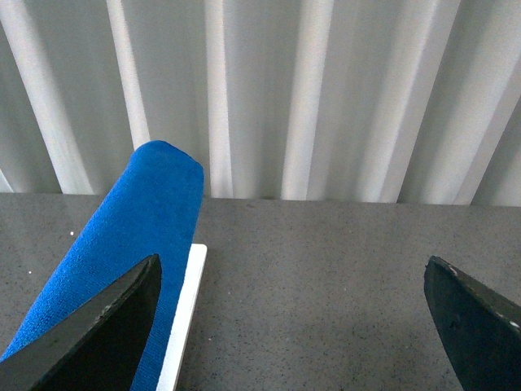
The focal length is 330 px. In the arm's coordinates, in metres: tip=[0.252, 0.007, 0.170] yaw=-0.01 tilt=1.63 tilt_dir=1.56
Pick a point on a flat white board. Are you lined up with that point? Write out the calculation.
Flat white board: at (186, 318)
Where the gripper would land if it went straight down: below the image
Offset right in the image ≈ -0.091 m
Offset up in the image ≈ 0.213 m
Image right, in the arm's axes = (cos(yaw), sin(yaw)) = (cos(-0.01), sin(-0.01)) = (1.000, -0.010)
Image up, in the arm's axes = (-sin(yaw), cos(yaw)) = (0.010, 1.000)
Move = offset right × image right + offset up × image up = -0.091 × (1.000, -0.010) + 0.213 × (0.010, 1.000) = (-0.089, 0.214) m
New position = tip + move = (0.252, 0.007) + (-0.089, 0.214) = (0.163, 0.221) m
Distance to move = √((-0.089)² + 0.214²) = 0.232 m
Lined up (within 0.02 m)? 0.232 ≥ 0.02, so no
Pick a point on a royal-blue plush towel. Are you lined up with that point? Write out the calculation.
Royal-blue plush towel: at (122, 244)
Where the gripper would land if it went straight down: below the image
Offset right in the image ≈ -0.126 m
Offset up in the image ≈ 0.157 m
Image right, in the arm's axes = (cos(yaw), sin(yaw)) = (cos(-0.01), sin(-0.01)) = (1.000, -0.010)
Image up, in the arm's axes = (-sin(yaw), cos(yaw)) = (0.010, 1.000)
Move = offset right × image right + offset up × image up = -0.126 × (1.000, -0.010) + 0.157 × (0.010, 1.000) = (-0.124, 0.158) m
New position = tip + move = (0.252, 0.007) + (-0.124, 0.158) = (0.128, 0.165) m
Distance to move = √((-0.124)² + 0.158²) = 0.201 m
Lined up (within 0.02 m)? 0.201 ≥ 0.02, so no
